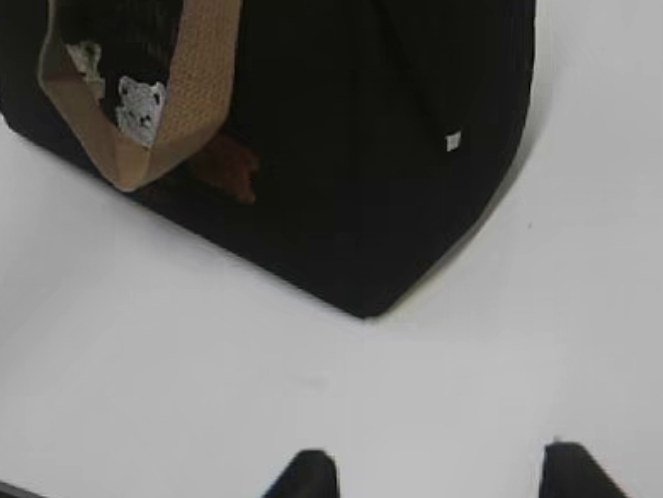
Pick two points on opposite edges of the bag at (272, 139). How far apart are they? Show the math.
Actual size ≈ 26.9 cm
Edges: (31, 139), (519, 139)
Size in the image = 519 - 31 = 488 px
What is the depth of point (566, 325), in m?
0.402
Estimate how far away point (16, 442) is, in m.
0.369
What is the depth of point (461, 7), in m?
0.338
